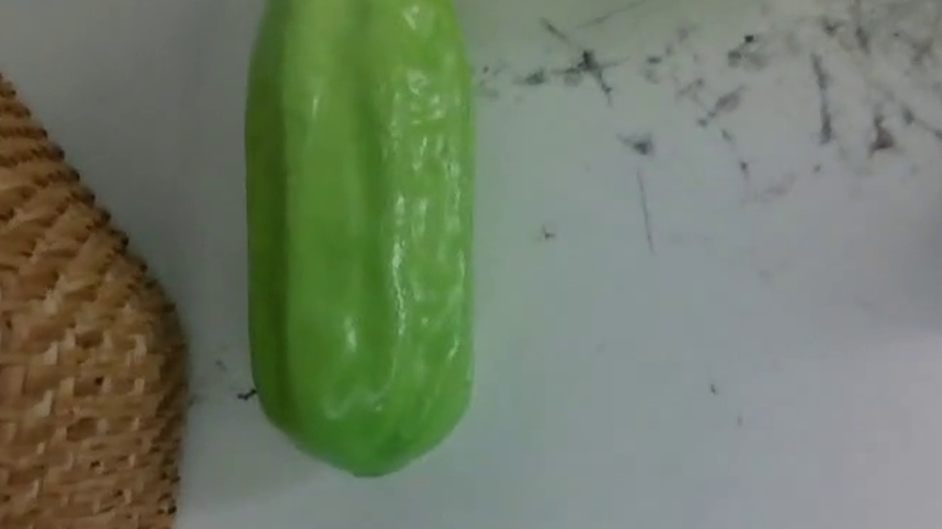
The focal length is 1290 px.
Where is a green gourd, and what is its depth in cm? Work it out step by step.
Location: (359, 73)
Edge pixels: (247, 200), (472, 200)
Apparent span = 472 − 247 = 225 px
Real span ≈ 4.4 cm
Depth = focal length × real span / apparent span = 1290 × 4.4 / 225 = 25.2 cm
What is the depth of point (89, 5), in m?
0.311
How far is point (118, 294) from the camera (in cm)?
24.2
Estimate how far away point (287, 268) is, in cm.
24.2
